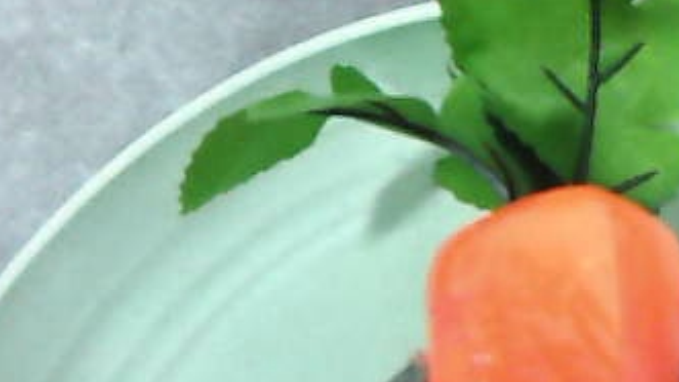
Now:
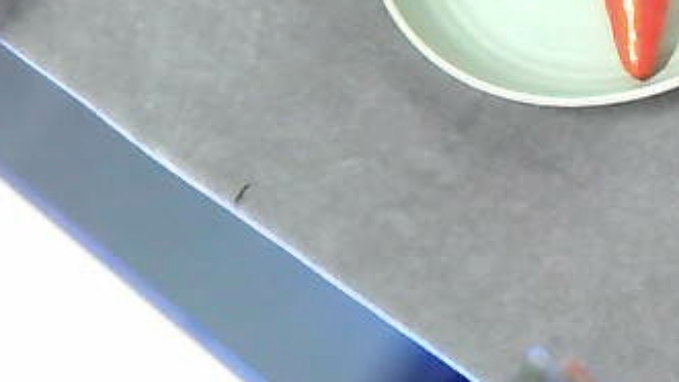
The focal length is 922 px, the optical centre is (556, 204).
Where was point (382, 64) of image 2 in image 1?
out of view
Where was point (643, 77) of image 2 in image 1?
out of view
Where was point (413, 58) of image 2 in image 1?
out of view
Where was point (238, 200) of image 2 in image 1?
out of view
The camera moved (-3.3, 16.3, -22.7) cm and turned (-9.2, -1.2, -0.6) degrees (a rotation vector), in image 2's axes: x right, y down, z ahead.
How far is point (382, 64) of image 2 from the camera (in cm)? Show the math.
In image 1: out of view, so can't triangulate
Estimated depth ~ 39.2 cm
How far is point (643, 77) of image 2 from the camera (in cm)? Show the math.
In image 1: out of view, so can't triangulate
Estimated depth ~ 34.0 cm
